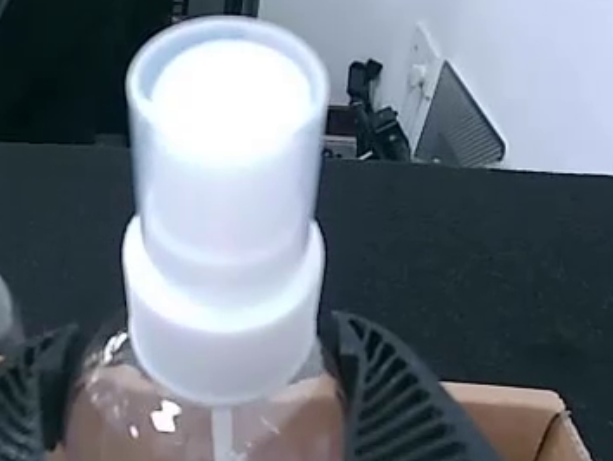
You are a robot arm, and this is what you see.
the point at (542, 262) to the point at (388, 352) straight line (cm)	17.3
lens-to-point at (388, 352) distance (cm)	11.6
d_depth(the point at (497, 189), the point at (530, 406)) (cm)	13.0
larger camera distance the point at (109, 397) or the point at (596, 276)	point at (596, 276)
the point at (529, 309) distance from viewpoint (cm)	25.7
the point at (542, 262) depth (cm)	27.5
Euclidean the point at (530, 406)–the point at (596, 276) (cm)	11.6
